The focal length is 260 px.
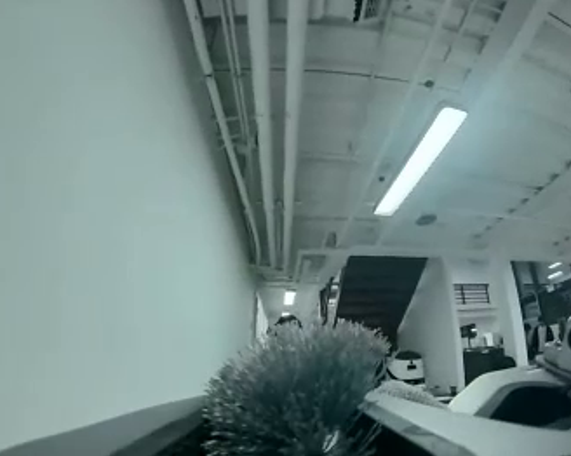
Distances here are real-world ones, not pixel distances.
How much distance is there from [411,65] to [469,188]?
1613 mm

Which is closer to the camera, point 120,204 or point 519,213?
point 120,204

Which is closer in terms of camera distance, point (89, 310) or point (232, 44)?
point (89, 310)

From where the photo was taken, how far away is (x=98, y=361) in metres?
0.499

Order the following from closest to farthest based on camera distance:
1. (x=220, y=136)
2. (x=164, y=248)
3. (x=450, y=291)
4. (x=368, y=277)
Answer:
(x=164, y=248), (x=220, y=136), (x=450, y=291), (x=368, y=277)

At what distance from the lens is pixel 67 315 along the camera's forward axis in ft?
1.408

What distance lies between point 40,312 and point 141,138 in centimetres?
61.5

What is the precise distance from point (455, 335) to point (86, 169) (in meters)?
3.978

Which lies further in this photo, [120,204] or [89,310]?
[120,204]

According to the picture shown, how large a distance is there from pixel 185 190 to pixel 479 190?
283.9 centimetres

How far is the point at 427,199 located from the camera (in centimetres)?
266.1

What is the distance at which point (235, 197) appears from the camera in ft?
7.916

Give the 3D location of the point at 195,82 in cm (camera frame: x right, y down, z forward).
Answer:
(-45.7, -76.5, 127.0)

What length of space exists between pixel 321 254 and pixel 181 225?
98.07 inches

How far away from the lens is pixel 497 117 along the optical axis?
1.659 m

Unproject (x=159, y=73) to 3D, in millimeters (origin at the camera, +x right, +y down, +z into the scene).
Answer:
(-461, -586, 875)

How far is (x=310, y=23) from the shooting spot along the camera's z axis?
4.237 feet

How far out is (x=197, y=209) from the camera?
1.371 meters

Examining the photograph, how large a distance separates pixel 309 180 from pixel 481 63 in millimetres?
1639

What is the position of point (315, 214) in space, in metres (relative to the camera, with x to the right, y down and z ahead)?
(0.348, -0.153, 3.013)

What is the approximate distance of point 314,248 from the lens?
3438 mm

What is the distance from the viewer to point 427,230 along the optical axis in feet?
10.636

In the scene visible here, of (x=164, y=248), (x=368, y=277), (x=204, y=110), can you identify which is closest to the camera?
(x=164, y=248)
